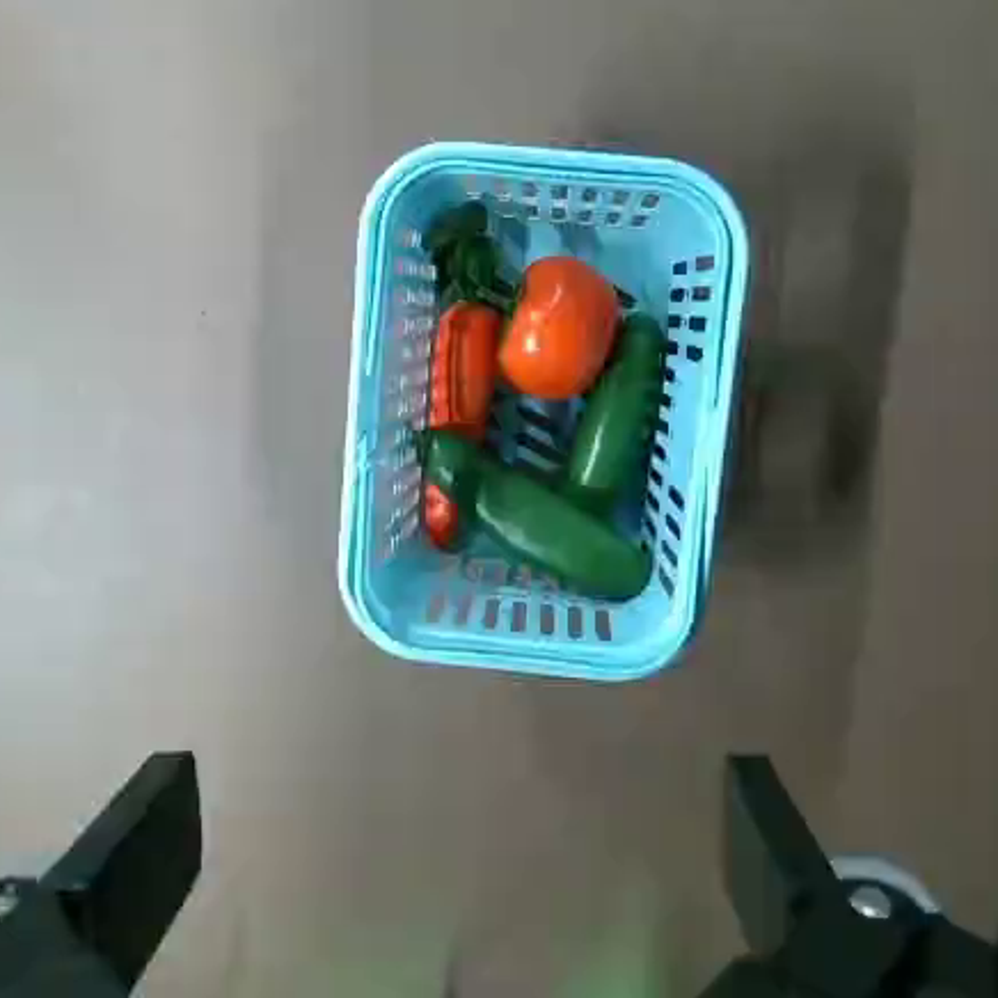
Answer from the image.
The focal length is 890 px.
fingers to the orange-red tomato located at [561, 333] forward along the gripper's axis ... 0.385 meters.
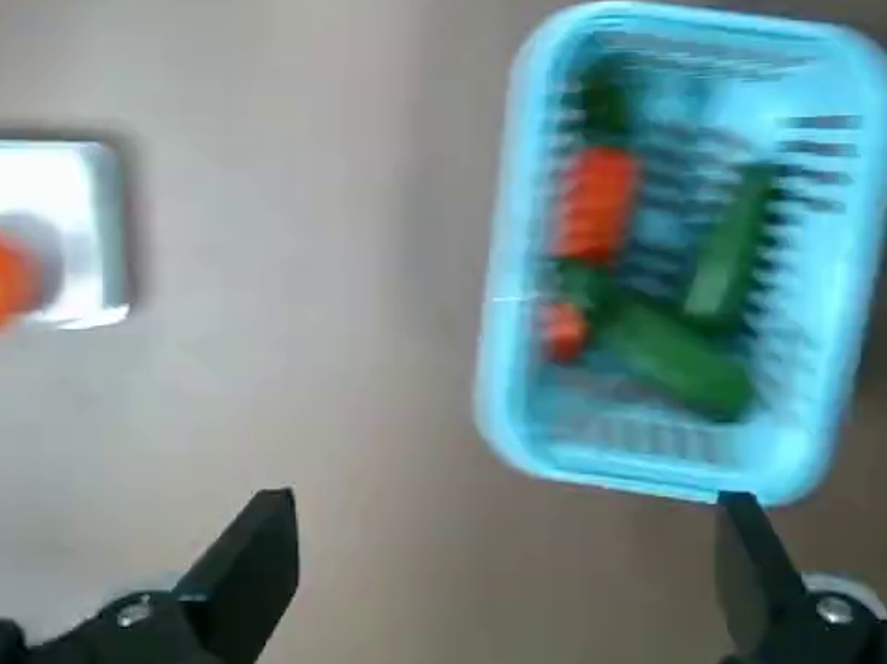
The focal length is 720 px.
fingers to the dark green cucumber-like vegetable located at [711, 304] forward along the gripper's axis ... 0.354 meters.
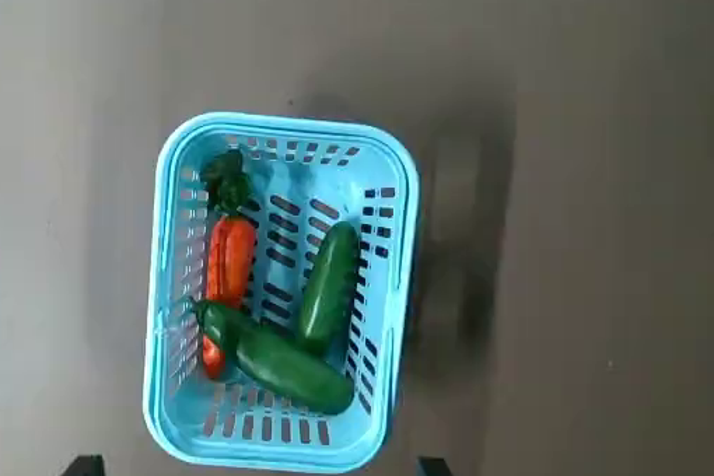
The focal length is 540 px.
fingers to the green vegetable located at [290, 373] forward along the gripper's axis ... 0.338 meters.
